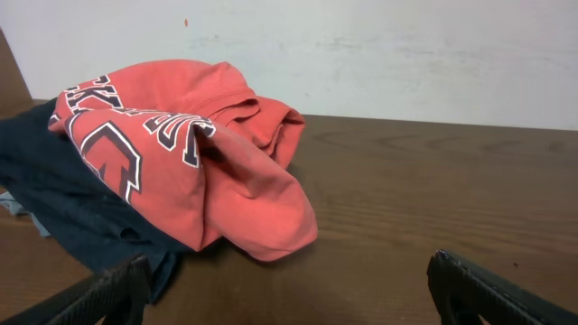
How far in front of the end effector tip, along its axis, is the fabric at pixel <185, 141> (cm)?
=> 10.7 cm.
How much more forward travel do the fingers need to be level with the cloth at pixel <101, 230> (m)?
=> 0.133 m.
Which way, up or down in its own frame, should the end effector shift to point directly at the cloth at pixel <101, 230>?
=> Down.
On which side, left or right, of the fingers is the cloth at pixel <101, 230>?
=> Left.
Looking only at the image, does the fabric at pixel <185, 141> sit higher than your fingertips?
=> Yes.
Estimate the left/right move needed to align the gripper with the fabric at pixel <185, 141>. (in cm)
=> 6.8 cm to the left.
